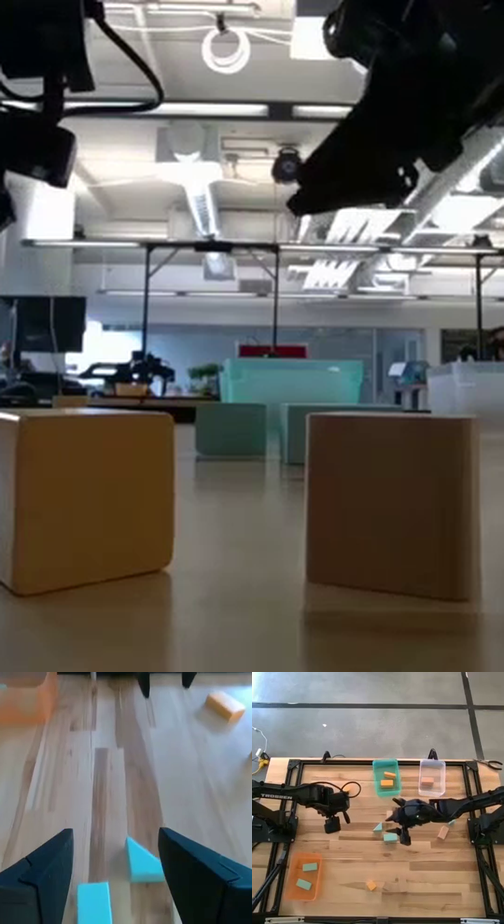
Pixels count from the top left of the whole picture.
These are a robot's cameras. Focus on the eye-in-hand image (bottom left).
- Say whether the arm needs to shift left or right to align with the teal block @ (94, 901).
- Going by the photo, left.
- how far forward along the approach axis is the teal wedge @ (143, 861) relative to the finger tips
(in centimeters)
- 9.1 cm in the pointing direction.
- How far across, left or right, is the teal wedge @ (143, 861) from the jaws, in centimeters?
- I'd say 3.4 cm right.
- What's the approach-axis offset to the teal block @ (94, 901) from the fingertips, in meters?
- About 0.060 m.
